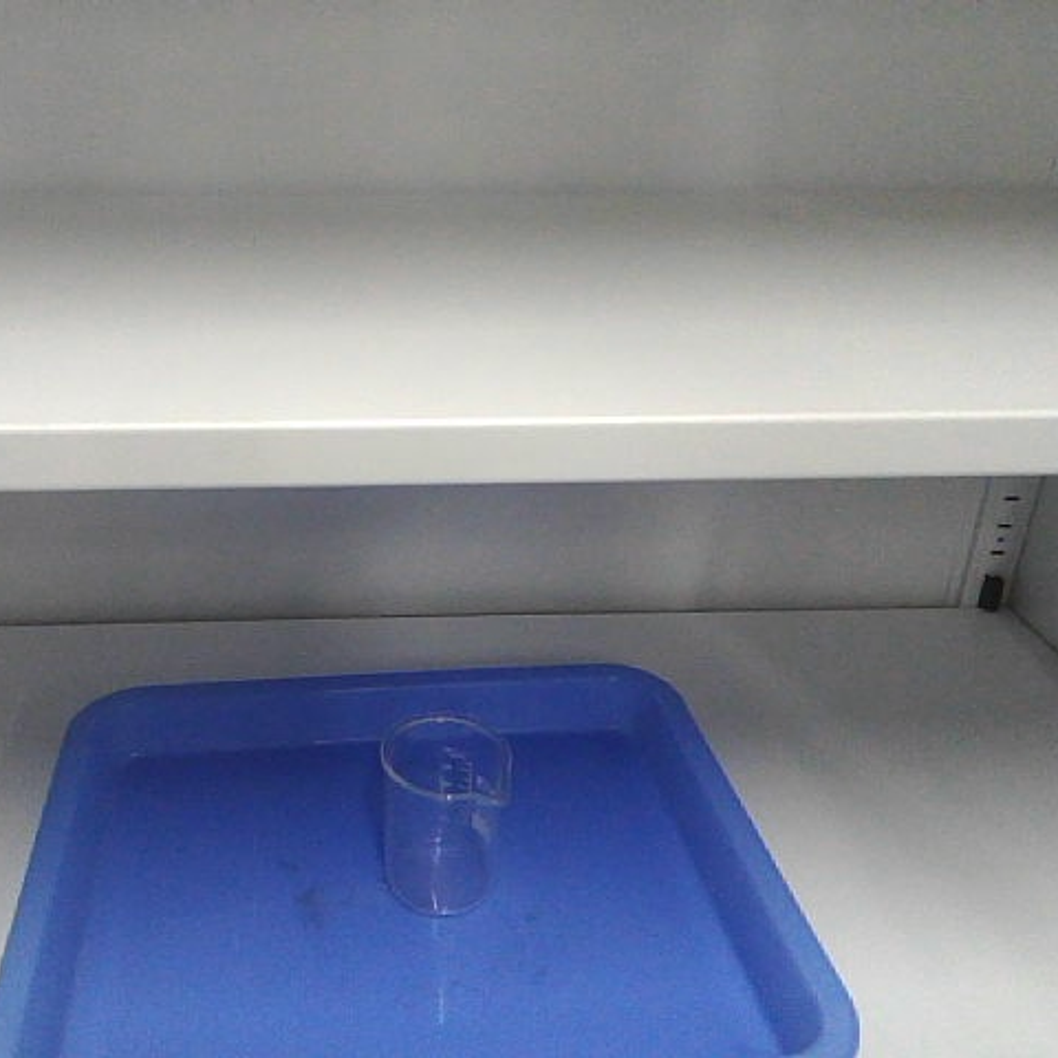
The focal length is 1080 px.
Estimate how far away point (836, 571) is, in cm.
74.7
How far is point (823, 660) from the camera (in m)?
0.692
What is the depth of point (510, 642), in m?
0.702
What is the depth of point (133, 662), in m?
0.680
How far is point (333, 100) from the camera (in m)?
0.603
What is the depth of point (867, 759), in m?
0.604
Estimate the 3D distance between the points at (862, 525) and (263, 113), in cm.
47.2
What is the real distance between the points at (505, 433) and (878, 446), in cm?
10.5
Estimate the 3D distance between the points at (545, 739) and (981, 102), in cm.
43.6
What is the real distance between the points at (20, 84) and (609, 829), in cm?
50.6
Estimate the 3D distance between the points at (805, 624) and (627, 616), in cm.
11.9
